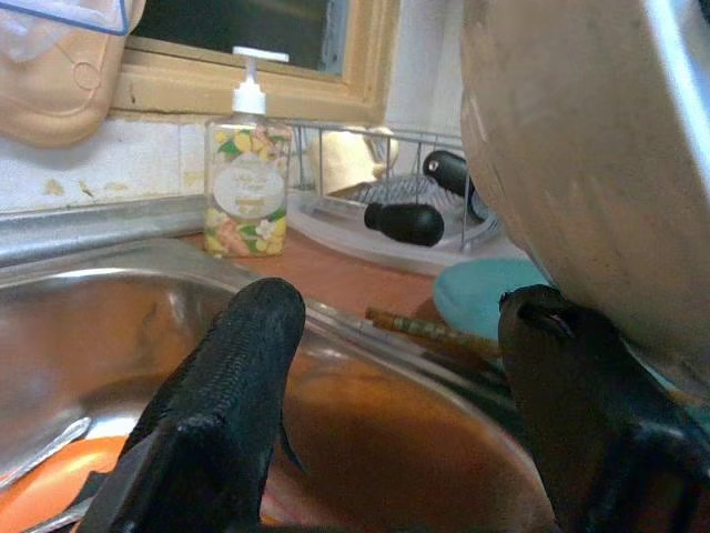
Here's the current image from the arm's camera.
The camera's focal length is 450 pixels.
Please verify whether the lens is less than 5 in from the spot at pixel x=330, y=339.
No
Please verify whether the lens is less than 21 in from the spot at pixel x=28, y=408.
Yes
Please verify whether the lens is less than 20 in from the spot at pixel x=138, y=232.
Yes
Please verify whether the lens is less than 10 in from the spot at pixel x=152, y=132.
No
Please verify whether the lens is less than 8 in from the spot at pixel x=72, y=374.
No
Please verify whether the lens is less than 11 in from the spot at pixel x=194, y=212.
No
